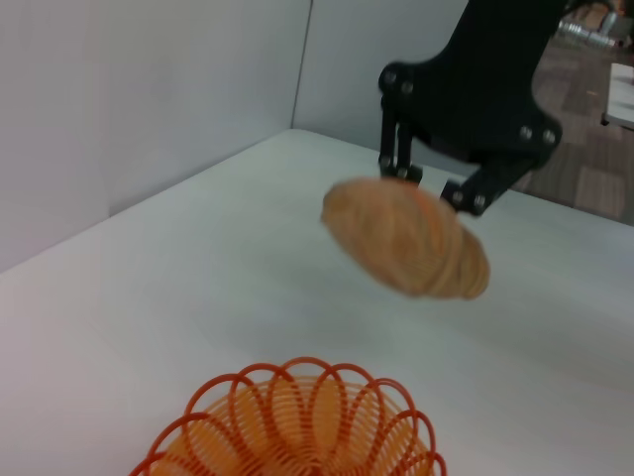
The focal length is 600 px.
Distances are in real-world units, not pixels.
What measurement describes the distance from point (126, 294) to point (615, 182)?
8.570ft

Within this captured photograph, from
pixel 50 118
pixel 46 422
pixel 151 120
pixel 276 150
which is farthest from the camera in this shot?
pixel 276 150

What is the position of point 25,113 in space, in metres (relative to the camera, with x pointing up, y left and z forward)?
(0.090, 0.201, 0.430)

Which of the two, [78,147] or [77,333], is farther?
[78,147]

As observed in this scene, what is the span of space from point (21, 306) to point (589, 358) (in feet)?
1.411

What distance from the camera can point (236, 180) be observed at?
26.63 inches

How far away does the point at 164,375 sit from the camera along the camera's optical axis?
0.392 metres

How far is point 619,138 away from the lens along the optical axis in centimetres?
325.9

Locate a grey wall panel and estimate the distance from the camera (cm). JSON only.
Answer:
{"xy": [150, 89], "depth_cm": 54.6}

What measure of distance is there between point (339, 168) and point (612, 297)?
34.3cm

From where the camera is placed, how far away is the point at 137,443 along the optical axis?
0.342 m

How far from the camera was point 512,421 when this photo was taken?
1.322ft

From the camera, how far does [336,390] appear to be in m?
0.352

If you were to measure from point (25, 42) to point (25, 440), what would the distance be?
0.840 feet

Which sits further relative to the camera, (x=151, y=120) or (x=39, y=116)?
(x=151, y=120)

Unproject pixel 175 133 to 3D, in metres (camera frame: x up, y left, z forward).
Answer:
(0.108, 0.135, 0.608)

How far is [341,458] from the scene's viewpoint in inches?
13.31

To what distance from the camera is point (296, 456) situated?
1.091 feet
